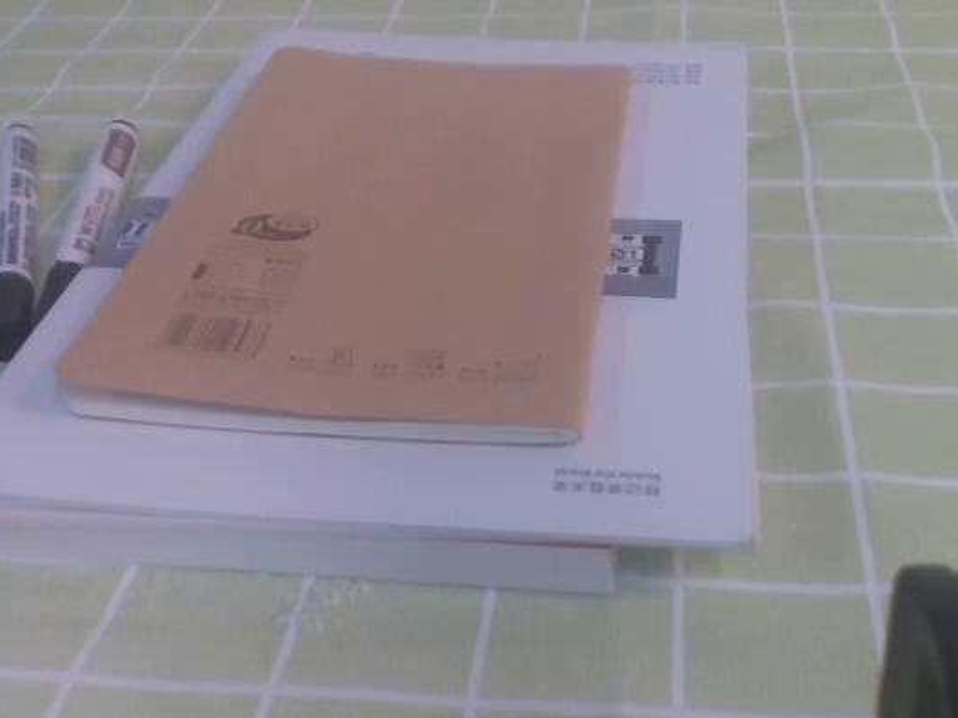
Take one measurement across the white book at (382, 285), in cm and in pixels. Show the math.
Actual size: about 21.1 cm
Endpoints: (78, 274), (746, 299)
Size in pixels = sqrt((746 - 78)^2 + (299 - 274)^2) = 668 px
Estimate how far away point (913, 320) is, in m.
0.355
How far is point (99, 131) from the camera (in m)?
0.474
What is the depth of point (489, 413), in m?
0.289
